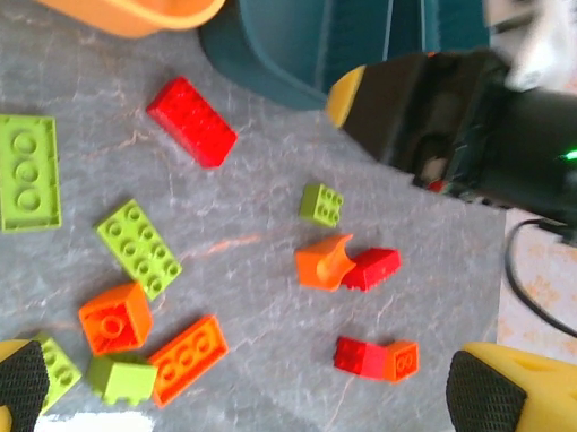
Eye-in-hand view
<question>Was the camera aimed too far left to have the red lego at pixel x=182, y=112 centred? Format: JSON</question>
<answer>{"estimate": "no"}</answer>
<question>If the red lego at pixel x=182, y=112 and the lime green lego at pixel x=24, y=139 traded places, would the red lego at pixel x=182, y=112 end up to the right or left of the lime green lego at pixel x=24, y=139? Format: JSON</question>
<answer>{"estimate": "left"}</answer>
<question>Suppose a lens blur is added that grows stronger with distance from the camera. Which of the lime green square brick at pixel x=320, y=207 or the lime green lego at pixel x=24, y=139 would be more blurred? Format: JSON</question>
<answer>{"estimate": "the lime green square brick"}</answer>
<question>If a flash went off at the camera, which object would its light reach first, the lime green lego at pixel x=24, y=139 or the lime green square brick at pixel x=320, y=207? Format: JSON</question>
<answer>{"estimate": "the lime green lego"}</answer>
